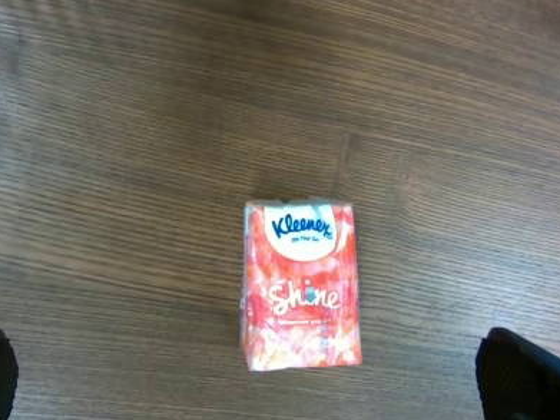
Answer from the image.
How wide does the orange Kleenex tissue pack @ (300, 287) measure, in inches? About 2.0 inches, judging by the image.
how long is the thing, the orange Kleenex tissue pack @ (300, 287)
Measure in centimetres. I'd guess 7.3 centimetres.
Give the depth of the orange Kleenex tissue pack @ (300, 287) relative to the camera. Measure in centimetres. Roughly 20.6 centimetres from the viewpoint.
